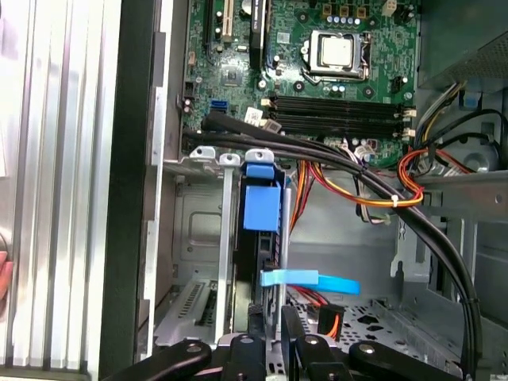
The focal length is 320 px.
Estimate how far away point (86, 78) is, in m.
0.342
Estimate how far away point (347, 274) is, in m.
0.348
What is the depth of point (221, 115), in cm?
26.5
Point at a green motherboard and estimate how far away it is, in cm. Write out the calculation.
Position in the image: (219, 75)
Edge pixels: (186, 65), (414, 65)
Apparent size = 414 - 186 = 228 px
Physical size ~ 24.6 cm
Depth = focal length * physical size / apparent size = 320 * 24.6 / 228 = 34.5 cm
